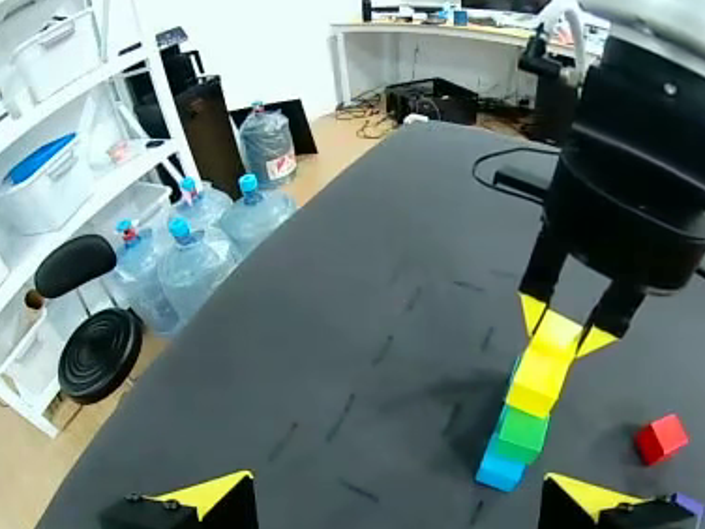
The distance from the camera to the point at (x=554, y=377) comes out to 21.1cm.
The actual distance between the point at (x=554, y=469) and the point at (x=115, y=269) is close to 132.5cm.
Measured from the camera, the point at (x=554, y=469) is 24.3cm away.
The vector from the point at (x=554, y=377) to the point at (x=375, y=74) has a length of 317.1cm.
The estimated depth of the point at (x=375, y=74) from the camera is 293.7cm.
